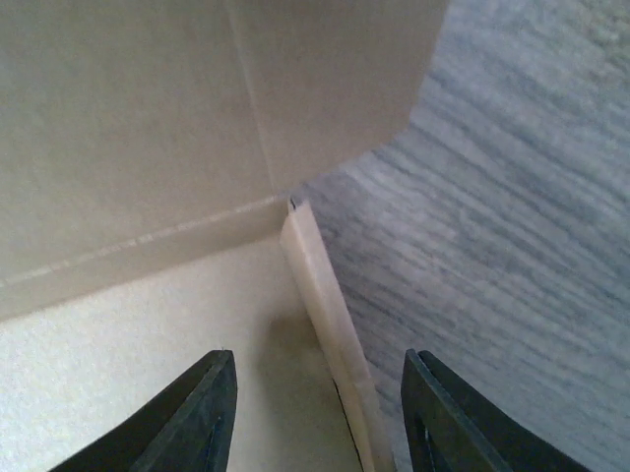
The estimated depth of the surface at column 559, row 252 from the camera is 12.3 cm.
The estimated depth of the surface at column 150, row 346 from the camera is 11.2 cm.
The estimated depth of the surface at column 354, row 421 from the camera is 10.5 cm.
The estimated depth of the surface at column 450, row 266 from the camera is 12.0 cm.
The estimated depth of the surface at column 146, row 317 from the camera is 11.2 cm.
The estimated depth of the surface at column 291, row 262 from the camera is 11.2 cm.
